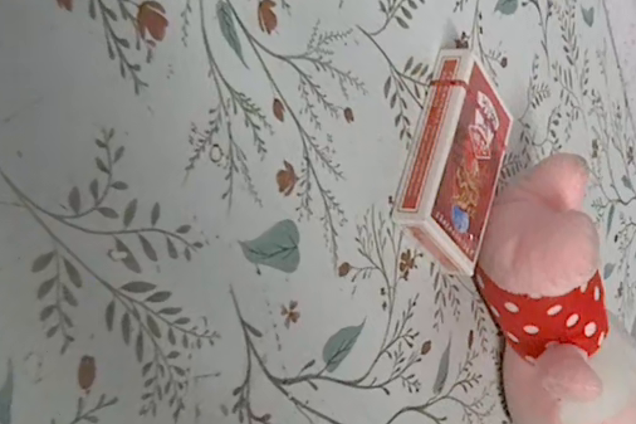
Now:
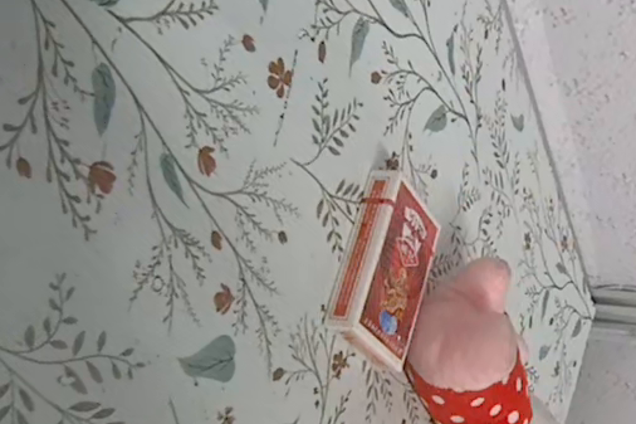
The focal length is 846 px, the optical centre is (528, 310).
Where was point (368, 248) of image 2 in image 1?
[439, 135]
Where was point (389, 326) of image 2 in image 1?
[460, 223]
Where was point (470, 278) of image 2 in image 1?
[545, 177]
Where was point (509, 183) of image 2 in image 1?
[578, 82]
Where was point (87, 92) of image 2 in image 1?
out of view
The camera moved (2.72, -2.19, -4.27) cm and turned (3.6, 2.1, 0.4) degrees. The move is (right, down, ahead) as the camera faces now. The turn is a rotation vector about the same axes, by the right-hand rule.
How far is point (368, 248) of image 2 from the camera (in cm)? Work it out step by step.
Match in image 1: (439, 135)
Lens distortion: small, but non-square pixels can throw off triangulation
Depth ≈ 45.0 cm
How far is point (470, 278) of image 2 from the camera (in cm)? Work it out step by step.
Match in image 1: (545, 177)
Lens distortion: small, but non-square pixels can throw off triangulation
Depth ≈ 51.4 cm
